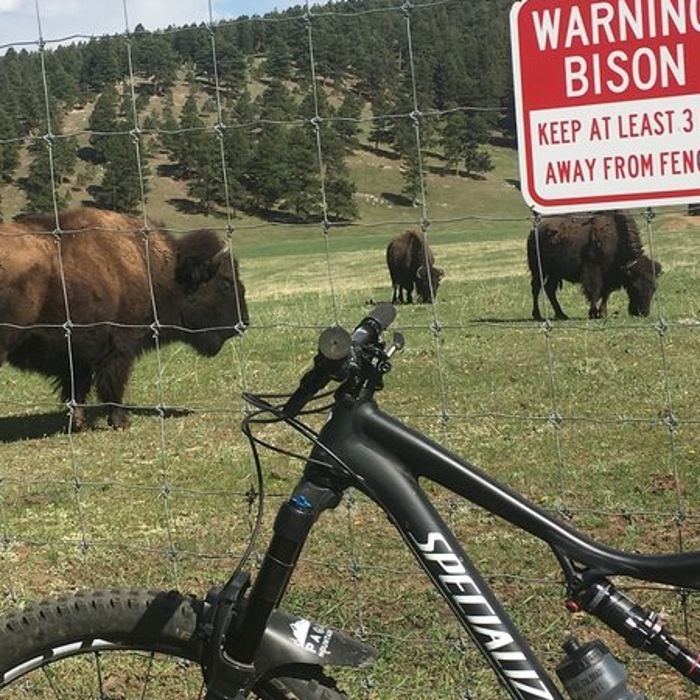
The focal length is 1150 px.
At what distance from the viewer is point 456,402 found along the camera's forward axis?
1026cm

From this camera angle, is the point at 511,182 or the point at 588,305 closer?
the point at 511,182

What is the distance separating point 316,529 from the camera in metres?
5.96

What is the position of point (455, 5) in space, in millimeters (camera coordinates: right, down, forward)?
(340, -1114, 3688)

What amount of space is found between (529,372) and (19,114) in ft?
22.9

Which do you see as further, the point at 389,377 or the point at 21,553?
the point at 389,377

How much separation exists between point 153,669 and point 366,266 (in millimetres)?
33016

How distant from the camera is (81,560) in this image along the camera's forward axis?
5737 millimetres

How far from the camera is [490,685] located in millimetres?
4029

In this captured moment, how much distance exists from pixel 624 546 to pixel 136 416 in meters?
6.35

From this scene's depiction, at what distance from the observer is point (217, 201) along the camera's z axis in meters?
5.99

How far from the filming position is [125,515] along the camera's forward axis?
6.79 m

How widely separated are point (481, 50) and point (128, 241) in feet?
24.0

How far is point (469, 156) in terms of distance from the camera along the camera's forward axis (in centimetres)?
556

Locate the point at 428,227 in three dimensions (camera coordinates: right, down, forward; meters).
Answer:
(0.25, -0.39, 3.65)

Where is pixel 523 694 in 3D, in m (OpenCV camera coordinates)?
(0.35, 0.69, 2.34)

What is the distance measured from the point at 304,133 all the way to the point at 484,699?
274 centimetres

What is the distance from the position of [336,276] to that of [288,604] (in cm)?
2838

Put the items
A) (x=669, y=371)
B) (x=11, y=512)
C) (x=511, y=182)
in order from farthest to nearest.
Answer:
1. (x=669, y=371)
2. (x=11, y=512)
3. (x=511, y=182)

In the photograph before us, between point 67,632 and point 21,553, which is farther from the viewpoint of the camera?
point 21,553

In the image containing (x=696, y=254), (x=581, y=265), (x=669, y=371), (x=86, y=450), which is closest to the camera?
(x=86, y=450)

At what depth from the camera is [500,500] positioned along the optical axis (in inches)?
92.2

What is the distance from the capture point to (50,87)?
489 centimetres
